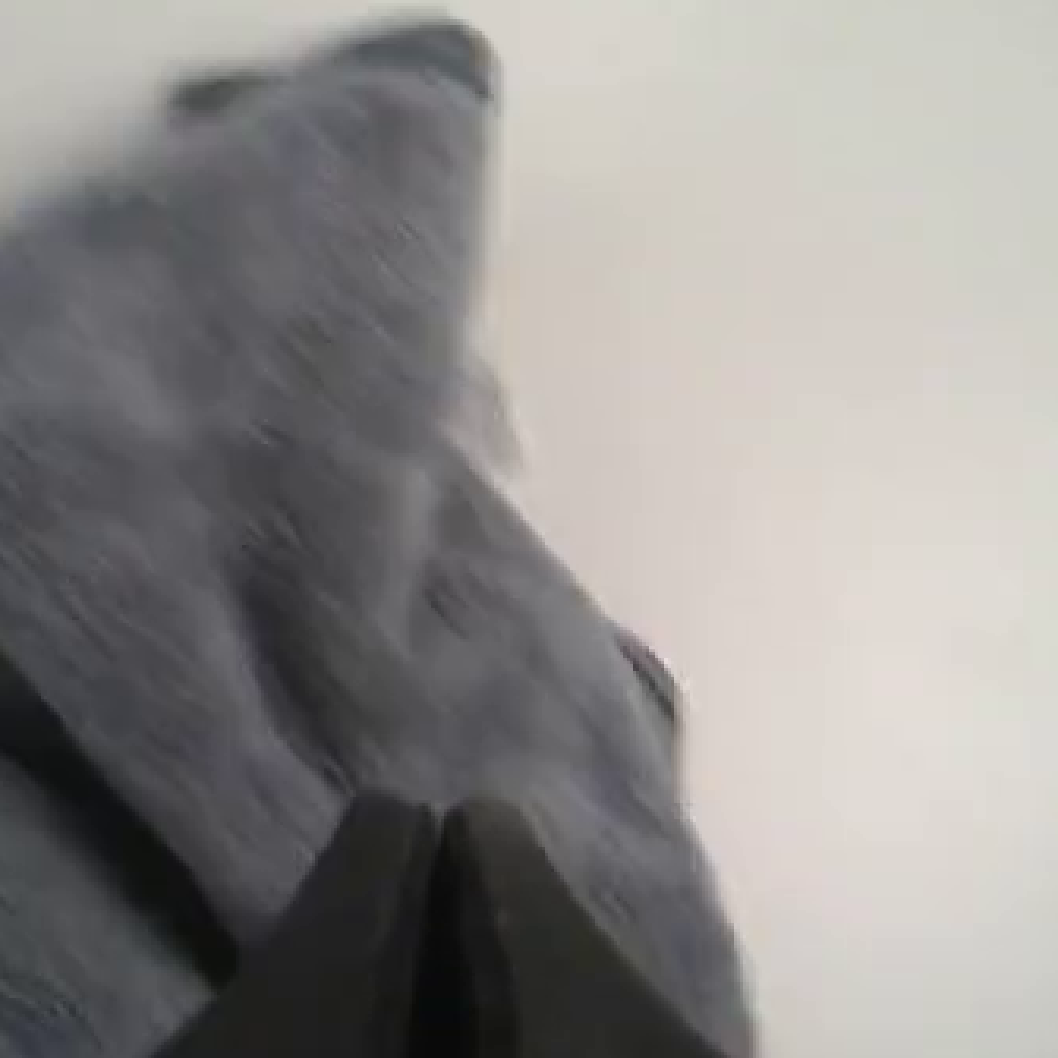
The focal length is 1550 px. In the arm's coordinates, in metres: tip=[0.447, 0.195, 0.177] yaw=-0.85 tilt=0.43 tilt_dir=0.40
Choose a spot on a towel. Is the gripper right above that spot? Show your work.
Towel: at (171, 574)
Spot straight below the gripper: (263, 766)
Error right in the picture: about -0.020 m
Error up in the picture: about 0.035 m
Picture right, in the arm's axes = (cos(yaw), sin(yaw)) = (cos(-0.85), sin(-0.85)) = (0.660, -0.751)
Picture up, in the arm's axes = (-sin(yaw), cos(yaw)) = (0.751, 0.660)
Move = error right * picture right + error up * picture up = -0.020 * (0.660, -0.751) + 0.035 * (0.751, 0.660) = (0.013, 0.038) m
New position = tip + move = (0.447, 0.195) + (0.013, 0.038) = (0.460, 0.233) m
Distance to move = sqrt(0.013^2 + 0.038^2) = 0.040 m
Lined up (within 0.02 m)? 0.040 >= 0.02, so no
